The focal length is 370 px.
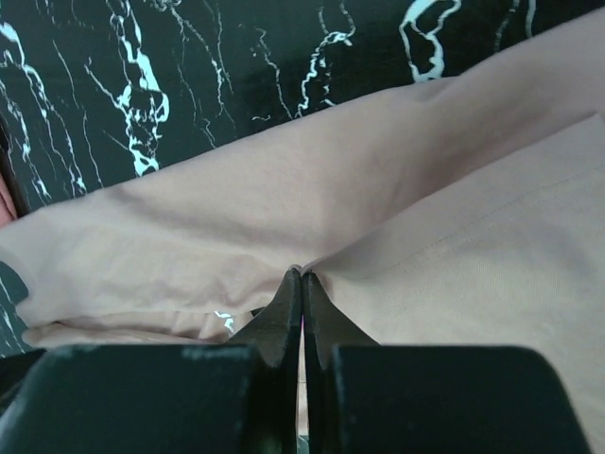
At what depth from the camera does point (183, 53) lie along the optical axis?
9.67 inches

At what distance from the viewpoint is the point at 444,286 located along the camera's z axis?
0.665 feet

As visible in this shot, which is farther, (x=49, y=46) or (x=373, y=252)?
(x=49, y=46)

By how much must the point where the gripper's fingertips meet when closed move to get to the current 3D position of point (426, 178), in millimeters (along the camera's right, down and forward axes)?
(65, -47, 44)

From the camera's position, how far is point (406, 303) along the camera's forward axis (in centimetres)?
21.6

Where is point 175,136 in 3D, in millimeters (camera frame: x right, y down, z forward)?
(-97, -70, 272)

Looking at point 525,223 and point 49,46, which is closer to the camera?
point 525,223

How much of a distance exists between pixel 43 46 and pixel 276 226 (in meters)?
0.255

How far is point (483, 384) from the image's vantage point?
0.105ft

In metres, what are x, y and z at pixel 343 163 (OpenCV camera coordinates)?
(0.021, -0.039, 0.212)

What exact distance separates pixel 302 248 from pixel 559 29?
0.168 m

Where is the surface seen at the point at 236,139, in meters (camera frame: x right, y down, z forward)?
(-0.047, -0.061, 0.249)

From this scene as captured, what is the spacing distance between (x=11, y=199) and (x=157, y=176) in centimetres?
24.5

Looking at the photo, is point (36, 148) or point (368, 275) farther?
point (36, 148)

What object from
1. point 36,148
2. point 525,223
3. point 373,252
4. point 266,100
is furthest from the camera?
point 36,148

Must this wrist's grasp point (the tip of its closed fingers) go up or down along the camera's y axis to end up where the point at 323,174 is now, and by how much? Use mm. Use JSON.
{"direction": "up", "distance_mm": 53}

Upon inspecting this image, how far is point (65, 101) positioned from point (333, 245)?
267mm

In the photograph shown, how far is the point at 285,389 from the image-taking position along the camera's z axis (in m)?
0.047

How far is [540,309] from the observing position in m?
0.186

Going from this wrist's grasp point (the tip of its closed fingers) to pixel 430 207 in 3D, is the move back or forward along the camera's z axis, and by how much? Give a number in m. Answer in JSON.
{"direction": "forward", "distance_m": 0.037}

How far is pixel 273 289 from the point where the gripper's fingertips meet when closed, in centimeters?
11.4

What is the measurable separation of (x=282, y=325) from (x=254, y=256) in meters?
0.173

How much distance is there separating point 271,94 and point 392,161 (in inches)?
3.43

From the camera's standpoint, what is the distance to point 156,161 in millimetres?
289

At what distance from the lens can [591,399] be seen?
0.623 feet

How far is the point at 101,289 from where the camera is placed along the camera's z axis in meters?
0.376

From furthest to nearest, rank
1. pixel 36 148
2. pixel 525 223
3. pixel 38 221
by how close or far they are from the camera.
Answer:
pixel 38 221 > pixel 36 148 > pixel 525 223
